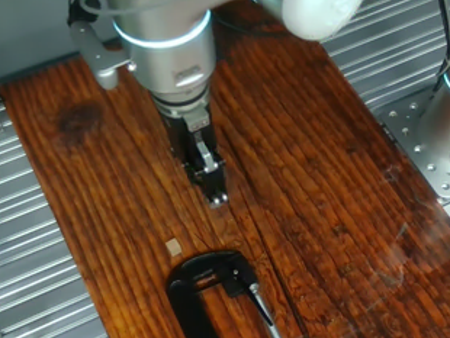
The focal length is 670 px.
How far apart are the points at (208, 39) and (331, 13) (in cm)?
15.7
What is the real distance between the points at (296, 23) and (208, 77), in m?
0.161
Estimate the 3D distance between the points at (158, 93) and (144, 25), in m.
0.100
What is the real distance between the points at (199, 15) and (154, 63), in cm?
7.2
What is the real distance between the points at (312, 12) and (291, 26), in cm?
2.9
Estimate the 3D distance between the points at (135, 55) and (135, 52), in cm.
0.5
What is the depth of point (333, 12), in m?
0.642
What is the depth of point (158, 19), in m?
0.654
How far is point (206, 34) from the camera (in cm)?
72.7
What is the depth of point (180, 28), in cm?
67.4
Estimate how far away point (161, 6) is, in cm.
64.3
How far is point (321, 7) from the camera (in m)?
0.626
